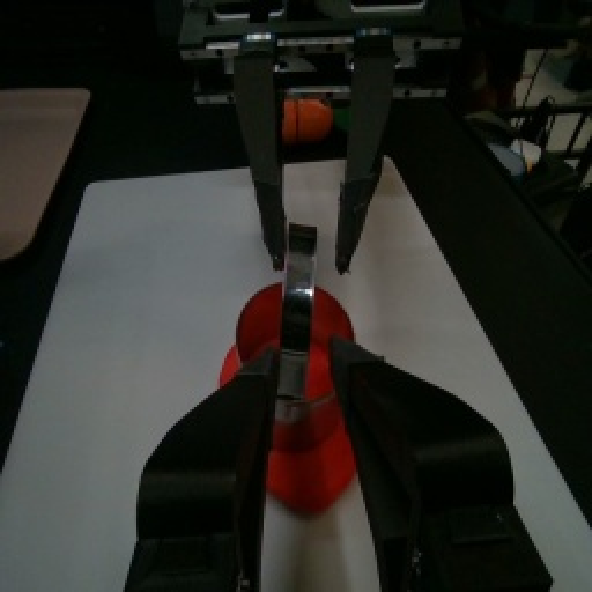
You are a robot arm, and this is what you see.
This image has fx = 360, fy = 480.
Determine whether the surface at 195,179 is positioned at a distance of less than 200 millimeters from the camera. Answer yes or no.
No
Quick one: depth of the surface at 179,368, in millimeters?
200
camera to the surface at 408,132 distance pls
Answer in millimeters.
355
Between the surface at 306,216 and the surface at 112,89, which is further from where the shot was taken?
surface at 112,89
